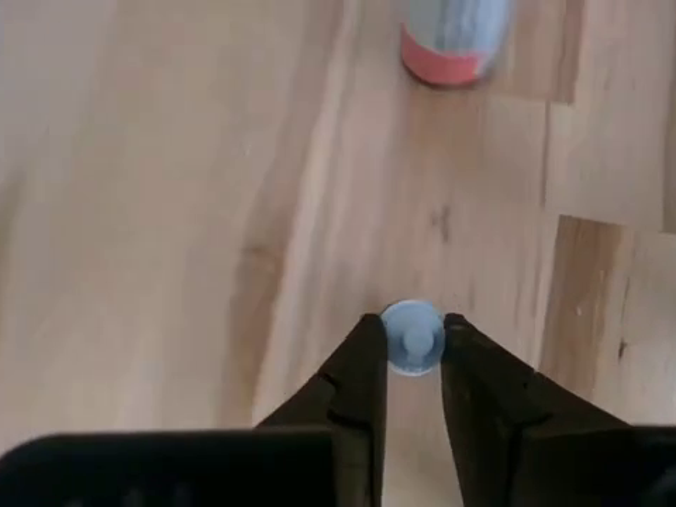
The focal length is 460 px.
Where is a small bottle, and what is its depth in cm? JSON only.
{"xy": [454, 28], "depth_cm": 12.9}
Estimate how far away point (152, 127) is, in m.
0.17
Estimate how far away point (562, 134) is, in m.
0.16
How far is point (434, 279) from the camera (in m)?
0.15
